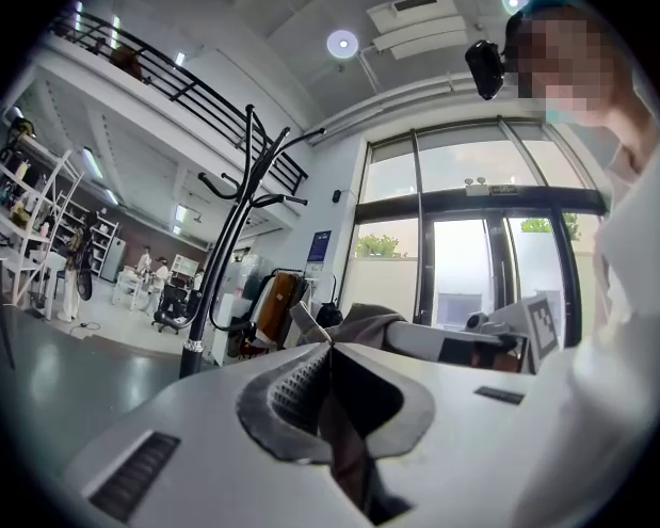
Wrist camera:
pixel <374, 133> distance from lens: 256 centimetres
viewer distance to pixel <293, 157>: 291 centimetres
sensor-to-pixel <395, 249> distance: 185 centimetres
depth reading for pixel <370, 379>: 8 centimetres
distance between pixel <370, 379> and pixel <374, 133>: 369 centimetres
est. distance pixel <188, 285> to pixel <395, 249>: 600 centimetres
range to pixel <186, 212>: 253 centimetres
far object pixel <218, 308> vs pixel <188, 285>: pixel <188, 285>
